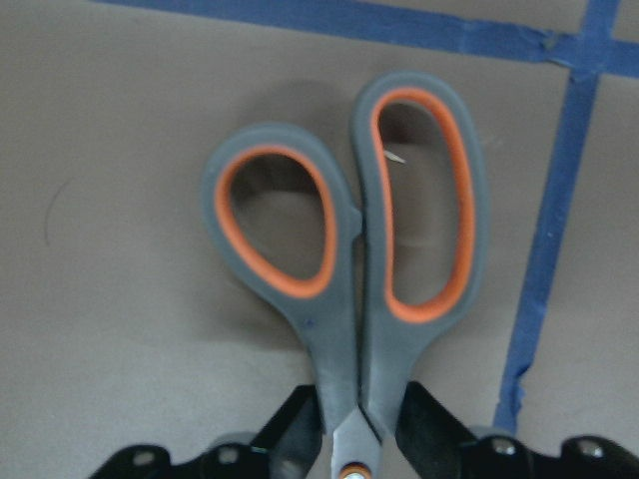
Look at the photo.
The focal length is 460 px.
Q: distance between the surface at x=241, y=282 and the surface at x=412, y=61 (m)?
0.085 m
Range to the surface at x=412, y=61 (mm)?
136 mm
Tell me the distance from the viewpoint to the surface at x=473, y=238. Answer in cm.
14.0 cm
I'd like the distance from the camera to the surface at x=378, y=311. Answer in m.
0.126 m
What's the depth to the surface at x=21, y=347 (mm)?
148 mm
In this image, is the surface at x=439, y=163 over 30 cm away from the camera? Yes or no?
no
